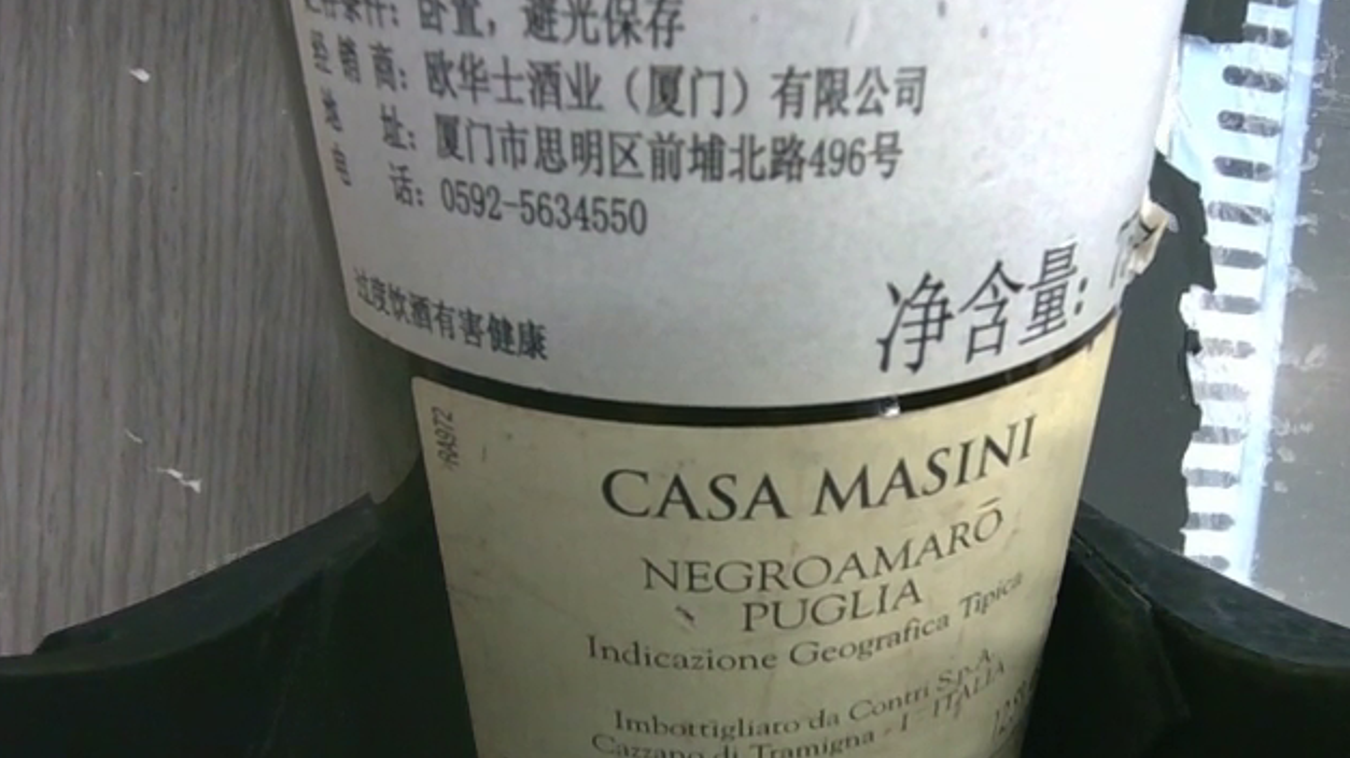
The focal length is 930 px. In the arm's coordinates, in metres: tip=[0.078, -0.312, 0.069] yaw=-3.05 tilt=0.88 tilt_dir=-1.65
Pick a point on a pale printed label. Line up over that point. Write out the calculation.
Pale printed label: pixel (735, 74)
Where the gripper would land: (676, 433)
Gap right in the picture ≈ -0.018 m, after correcting for the viewing angle (in raw pixels, the point is right of the landing spot)
Gap up in the picture ≈ 0.036 m
Picture right, in the arm's axes = (cos(yaw), sin(yaw)) = (cos(-3.05), sin(-3.05)) = (-0.996, -0.091)
Picture up, in the arm's axes = (-sin(yaw), cos(yaw)) = (0.091, -0.996)
Move = gap right × picture right + gap up × picture up = -0.018 × (-0.996, -0.091) + 0.036 × (0.091, -0.996) = (0.021, -0.034) m
New position = tip + move = (0.078, -0.312) + (0.021, -0.034) = (0.099, -0.346) m
Length of the move = √(0.021² + (-0.034)²) = 0.040 m
Lined up before the move (within 0.02 m)? 0.040 ≥ 0.02, so no
